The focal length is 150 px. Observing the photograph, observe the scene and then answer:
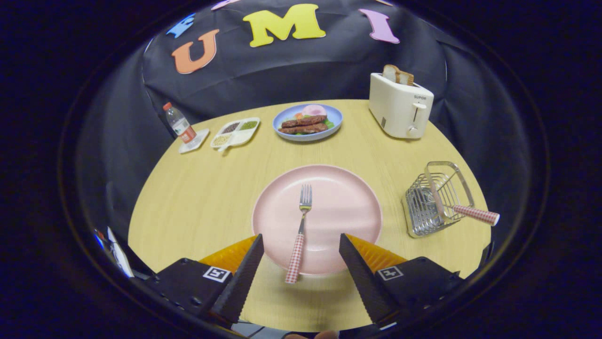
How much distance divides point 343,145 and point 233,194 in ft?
0.939

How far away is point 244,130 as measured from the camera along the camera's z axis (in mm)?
434

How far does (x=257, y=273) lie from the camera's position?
0.572ft

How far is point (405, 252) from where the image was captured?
0.165 m

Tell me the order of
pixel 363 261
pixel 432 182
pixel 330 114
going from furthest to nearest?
pixel 330 114 > pixel 432 182 > pixel 363 261

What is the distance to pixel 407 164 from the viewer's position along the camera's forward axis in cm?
29.5

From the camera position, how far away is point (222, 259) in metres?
0.082

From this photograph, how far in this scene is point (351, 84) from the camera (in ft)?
1.839

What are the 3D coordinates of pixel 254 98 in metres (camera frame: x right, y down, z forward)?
(-0.243, -0.402, 0.611)

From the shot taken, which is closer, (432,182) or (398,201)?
(432,182)

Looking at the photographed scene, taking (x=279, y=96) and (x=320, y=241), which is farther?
(x=279, y=96)

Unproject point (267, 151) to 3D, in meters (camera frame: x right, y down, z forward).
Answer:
(-0.096, -0.062, 0.378)

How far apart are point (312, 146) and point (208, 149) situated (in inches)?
13.93

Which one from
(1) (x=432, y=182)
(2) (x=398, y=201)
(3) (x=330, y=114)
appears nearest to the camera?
(1) (x=432, y=182)

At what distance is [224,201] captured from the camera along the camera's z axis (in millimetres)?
277

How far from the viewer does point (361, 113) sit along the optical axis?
46.6 centimetres

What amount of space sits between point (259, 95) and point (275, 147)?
0.424m

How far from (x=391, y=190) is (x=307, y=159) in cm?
19.5

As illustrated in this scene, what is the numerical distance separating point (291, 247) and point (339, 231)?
0.078m

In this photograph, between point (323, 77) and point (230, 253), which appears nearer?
point (230, 253)

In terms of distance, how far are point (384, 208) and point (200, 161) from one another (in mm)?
506

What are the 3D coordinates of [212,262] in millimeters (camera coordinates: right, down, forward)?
(-67, 75, 73)

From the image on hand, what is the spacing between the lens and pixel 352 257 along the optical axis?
10.0 cm
